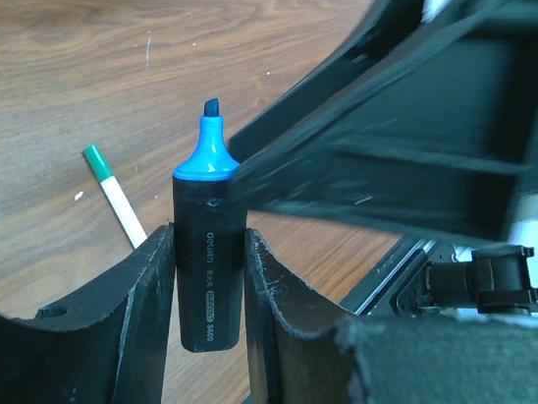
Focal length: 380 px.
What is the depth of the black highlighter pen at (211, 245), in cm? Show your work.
True size ≈ 9.5 cm
Edge pixels: (205, 103), (216, 350)
Size in pixels = √((216 - 205)² + (350 - 103)²) = 247 px
Distance from the camera = focal length × true size / size in pixels = 380 × 9.5 / 247 = 14.6 cm
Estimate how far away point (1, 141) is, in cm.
27.9
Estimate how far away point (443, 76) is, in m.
0.10
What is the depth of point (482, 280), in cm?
47.5
